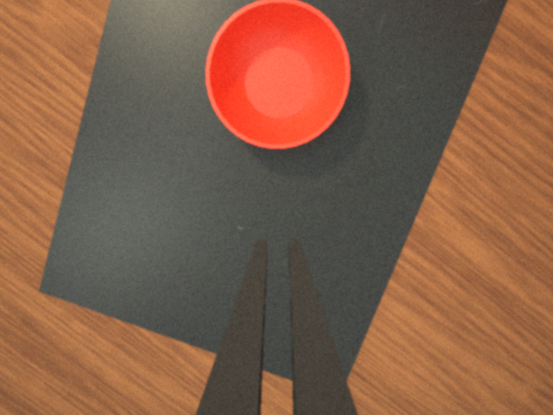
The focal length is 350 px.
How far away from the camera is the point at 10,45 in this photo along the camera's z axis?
0.322 m

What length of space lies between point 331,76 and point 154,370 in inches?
13.26

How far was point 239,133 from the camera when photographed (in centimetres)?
28.6

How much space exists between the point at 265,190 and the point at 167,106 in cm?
11.8

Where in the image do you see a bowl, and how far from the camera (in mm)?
[277, 73], 309 mm

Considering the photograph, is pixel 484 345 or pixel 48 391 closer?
pixel 484 345

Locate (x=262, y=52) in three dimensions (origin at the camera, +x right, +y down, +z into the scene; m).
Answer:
(-0.013, -0.136, 0.307)

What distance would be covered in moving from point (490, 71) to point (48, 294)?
469 mm

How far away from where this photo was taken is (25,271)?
0.361 m

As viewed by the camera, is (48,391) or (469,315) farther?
(48,391)

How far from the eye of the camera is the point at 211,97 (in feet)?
0.926

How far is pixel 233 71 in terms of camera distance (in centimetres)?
30.3

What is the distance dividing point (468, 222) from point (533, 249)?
0.213 ft

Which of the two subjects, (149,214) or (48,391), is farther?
(48,391)

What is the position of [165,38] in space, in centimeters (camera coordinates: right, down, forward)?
(-9.9, -15.1, 31.3)

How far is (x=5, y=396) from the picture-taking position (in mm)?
388

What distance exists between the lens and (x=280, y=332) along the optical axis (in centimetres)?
35.7

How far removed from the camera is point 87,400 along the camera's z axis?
383 millimetres
